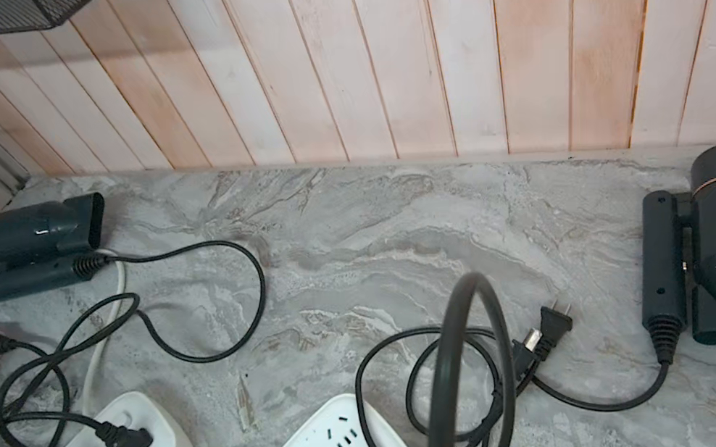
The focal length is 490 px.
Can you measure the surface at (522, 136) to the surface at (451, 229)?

14.4 centimetres

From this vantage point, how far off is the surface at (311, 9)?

53.3 centimetres

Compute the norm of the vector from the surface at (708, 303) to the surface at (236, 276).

46.1 centimetres

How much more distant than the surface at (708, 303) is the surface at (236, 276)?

24.0 centimetres

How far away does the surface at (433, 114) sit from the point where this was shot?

56.9 centimetres

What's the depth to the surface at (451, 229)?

50.5 centimetres

